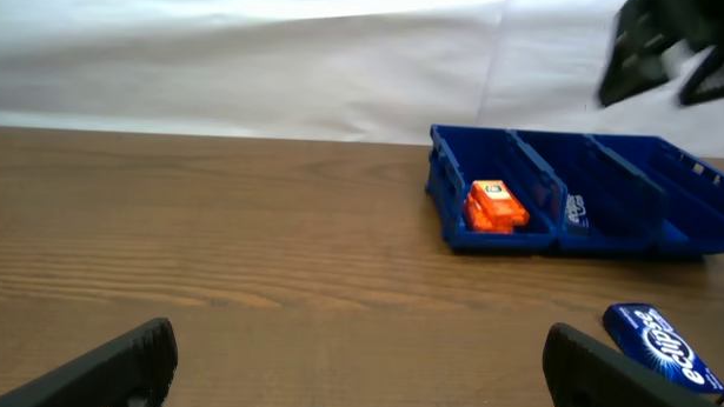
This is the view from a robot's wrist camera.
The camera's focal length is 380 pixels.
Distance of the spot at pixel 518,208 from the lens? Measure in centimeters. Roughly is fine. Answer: 38
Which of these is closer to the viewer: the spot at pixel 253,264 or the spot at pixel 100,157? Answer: spot at pixel 253,264
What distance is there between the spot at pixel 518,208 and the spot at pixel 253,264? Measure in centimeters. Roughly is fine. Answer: 26
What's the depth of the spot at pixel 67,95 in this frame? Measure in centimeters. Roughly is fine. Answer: 55
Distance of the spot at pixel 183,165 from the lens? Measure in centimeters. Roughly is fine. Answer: 51
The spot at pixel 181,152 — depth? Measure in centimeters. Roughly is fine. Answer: 54
